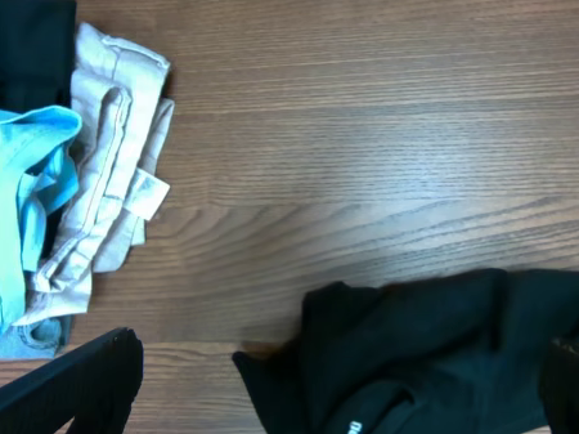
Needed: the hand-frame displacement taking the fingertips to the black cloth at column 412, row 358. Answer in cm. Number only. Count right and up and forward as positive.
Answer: [+6.1, -21.4, +20.2]
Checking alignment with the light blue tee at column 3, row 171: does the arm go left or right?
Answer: left
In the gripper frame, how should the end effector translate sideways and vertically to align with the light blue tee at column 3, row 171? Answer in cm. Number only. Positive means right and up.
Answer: [-20.8, -2.1]
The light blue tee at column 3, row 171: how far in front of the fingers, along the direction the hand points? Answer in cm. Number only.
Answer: 16.4
